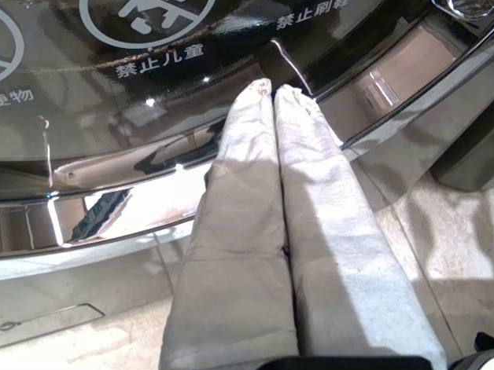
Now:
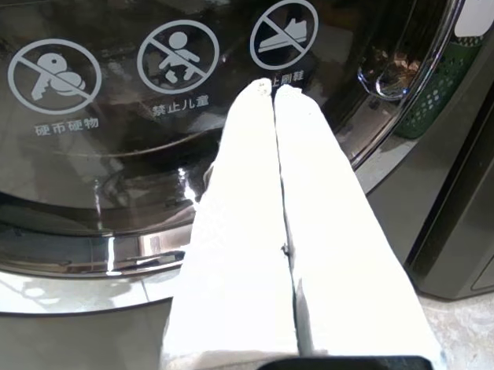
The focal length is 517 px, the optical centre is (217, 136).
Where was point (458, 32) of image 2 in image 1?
out of view
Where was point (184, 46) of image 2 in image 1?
out of view
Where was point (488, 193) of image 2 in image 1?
out of view
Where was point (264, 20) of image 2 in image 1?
out of view
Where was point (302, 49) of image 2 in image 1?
out of view
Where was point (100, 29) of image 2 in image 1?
out of view
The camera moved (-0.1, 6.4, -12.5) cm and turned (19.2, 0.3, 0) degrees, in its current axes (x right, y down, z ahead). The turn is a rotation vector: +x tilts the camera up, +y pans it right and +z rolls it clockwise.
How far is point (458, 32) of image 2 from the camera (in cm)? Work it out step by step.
Same point in image 1: out of view, so can't triangulate
Estimated depth ≈ 38.6 cm
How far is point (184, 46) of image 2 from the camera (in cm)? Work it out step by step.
Same point in image 1: out of view, so can't triangulate
Estimated depth ≈ 32.0 cm
